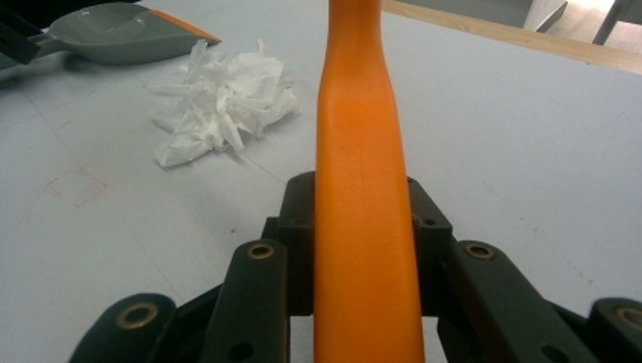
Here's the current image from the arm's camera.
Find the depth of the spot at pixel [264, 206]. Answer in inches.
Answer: Seen from the camera, the spot at pixel [264, 206] lies at a depth of 8.5 in.
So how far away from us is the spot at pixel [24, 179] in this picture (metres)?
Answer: From the viewpoint of this photo, the spot at pixel [24, 179] is 0.245 m away.
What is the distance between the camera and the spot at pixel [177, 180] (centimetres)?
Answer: The z-distance from the camera to the spot at pixel [177, 180] is 23.6 cm.
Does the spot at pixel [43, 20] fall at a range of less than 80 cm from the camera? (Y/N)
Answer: Y
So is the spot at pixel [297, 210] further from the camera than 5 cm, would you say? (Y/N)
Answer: Y
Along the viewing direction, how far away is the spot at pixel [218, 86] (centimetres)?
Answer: From the viewpoint of this photo, the spot at pixel [218, 86] is 26.0 cm away.
